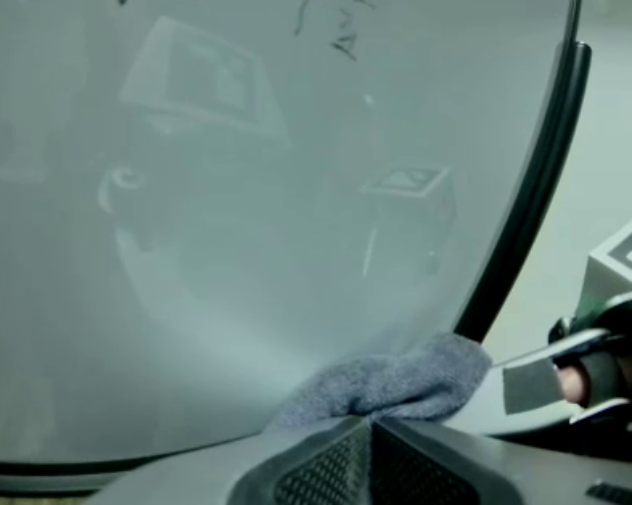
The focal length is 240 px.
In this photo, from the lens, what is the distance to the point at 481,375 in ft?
0.284

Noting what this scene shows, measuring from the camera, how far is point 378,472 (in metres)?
0.077

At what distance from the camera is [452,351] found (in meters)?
0.095

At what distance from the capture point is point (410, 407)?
87mm

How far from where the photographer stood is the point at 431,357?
0.312 ft

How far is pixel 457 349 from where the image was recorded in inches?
3.72

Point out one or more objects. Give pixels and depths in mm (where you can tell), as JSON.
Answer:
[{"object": "whiteboard", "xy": [94, 293]}, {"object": "cloth", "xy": [389, 386], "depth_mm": 94}]

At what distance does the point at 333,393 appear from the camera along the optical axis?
0.099m

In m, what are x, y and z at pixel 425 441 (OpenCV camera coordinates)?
(0.037, 0.066, 0.063)

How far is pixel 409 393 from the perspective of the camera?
91 mm

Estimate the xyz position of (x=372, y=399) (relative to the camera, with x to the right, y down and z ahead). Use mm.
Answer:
(23, 66, 93)
